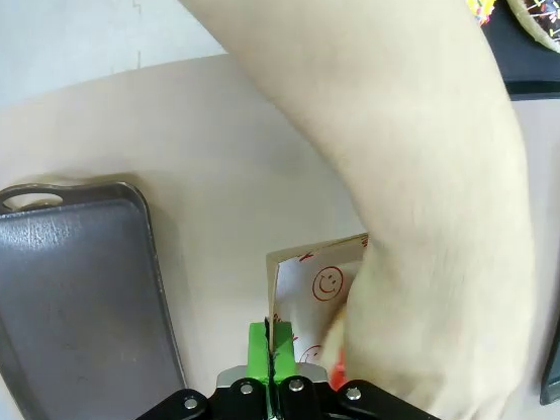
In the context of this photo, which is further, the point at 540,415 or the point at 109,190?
the point at 540,415

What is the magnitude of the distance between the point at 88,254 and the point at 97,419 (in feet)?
0.796

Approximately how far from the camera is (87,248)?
351mm

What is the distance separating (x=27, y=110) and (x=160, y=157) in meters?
0.168

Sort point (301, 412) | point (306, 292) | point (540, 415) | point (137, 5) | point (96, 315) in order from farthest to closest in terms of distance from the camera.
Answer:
point (540, 415)
point (96, 315)
point (137, 5)
point (306, 292)
point (301, 412)

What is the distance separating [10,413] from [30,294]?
0.254 m

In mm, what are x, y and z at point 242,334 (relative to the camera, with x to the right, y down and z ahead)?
(-41, 134, 380)

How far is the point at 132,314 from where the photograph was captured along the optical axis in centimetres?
36.5

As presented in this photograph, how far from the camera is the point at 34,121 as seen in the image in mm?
325

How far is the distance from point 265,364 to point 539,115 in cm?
39.6

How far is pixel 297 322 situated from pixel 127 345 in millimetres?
300

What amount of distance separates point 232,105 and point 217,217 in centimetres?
10.8

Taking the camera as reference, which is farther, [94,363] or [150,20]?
[94,363]

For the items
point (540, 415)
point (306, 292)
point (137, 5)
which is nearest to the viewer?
point (306, 292)

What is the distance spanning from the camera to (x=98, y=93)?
0.325m

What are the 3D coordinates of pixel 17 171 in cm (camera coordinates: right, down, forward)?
(-29.0, -4.7, 33.3)

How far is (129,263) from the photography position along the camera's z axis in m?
0.355

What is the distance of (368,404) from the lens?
0.088m

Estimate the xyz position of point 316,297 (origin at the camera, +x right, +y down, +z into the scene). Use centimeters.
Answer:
(1.6, 3.8, 15.6)

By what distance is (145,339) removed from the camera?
1.218 ft

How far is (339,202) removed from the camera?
1.177ft

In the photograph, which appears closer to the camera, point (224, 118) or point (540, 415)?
point (224, 118)

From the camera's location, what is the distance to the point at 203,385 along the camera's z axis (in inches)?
15.39
